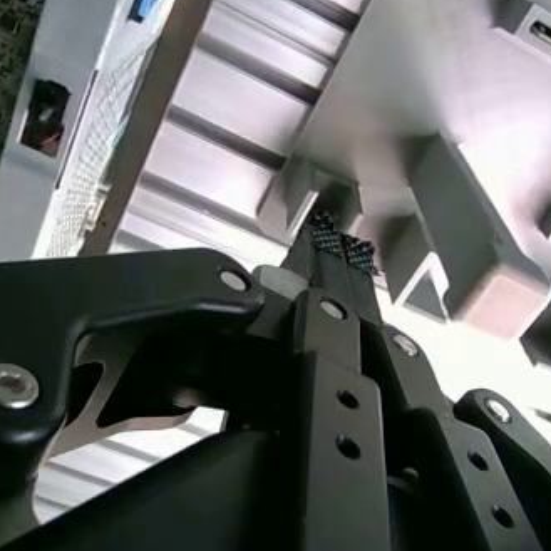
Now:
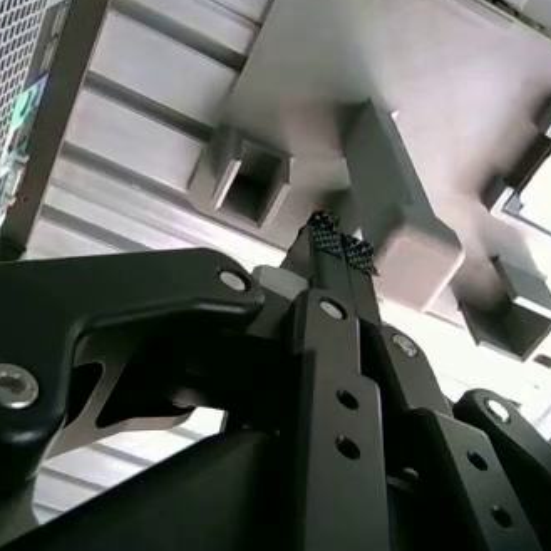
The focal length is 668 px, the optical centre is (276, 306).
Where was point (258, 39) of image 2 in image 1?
[333, 74]
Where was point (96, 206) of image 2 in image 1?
[167, 231]
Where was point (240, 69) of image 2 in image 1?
[314, 102]
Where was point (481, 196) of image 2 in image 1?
[538, 224]
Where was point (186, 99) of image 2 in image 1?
[261, 131]
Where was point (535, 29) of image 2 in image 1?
out of view
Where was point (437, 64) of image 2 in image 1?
[503, 99]
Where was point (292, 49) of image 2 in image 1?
[365, 84]
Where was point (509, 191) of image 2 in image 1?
out of view
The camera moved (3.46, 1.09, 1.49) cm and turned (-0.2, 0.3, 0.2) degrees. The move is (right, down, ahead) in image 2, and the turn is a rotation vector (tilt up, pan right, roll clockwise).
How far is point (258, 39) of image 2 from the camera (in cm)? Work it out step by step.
Same point in image 1: (333, 74)
Lens distortion: small
Without the rotation = (333, 74) rotated by (0.2, -0.3, -0.2) degrees = (329, 71)
Parallax in x = 329 - 258 = 71 px
Pixels from centre = 329 - 276 = 53 px
Depth = (focal length * move right - pixels from centre * move ahead) / parallax = (668 * 3.46 - 53 * 1.49) / 71 = (2311.28 - 78.97) / 71 = 2232.31 / 71 = 31.4 cm
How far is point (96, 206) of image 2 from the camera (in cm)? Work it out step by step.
Same point in image 1: (167, 231)
Lens distortion: small
Without the rotation = (167, 231) rotated by (0.2, -0.3, -0.2) degrees = (163, 229)
Parallax in x = 163 - 96 = 67 px
Pixels from centre = 163 - 276 = -113 px
Depth = (focal length * move right - pixels from centre * move ahead) / parallax = (668 * 3.46 - (-113) * 1.49) / 67 = (2311.28 - (-168.37)) / 67 = 2479.65 / 67 = 37.0 cm
